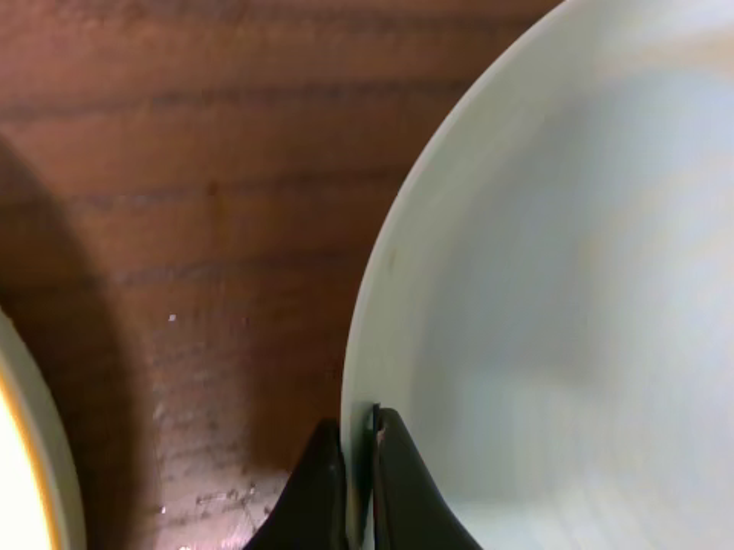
- distance camera to point (x=243, y=191): 10 centimetres
- depth to point (x=733, y=390): 11 centimetres
- point (x=358, y=434) range from camera: 10 centimetres
- point (x=693, y=342) distance from lens: 11 centimetres
